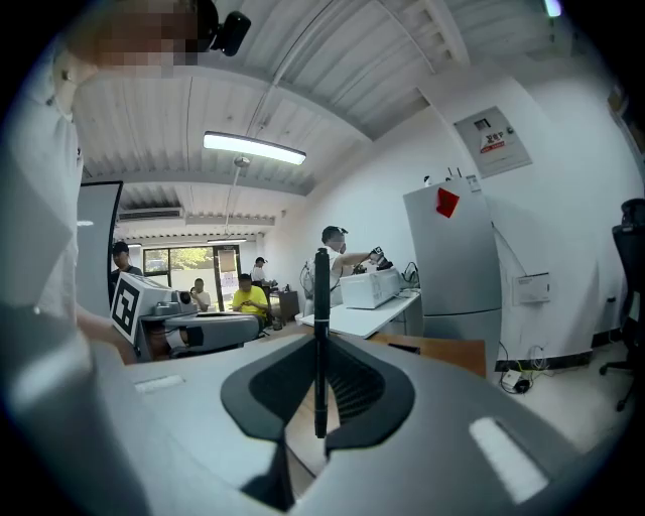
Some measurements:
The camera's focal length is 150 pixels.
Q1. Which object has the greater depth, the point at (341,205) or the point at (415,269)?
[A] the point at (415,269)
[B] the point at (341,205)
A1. [B]

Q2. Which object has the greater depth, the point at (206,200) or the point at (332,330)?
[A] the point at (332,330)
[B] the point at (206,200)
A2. [B]

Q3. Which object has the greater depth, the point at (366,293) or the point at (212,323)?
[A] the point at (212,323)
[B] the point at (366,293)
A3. [B]

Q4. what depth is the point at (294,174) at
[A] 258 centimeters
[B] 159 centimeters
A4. [A]

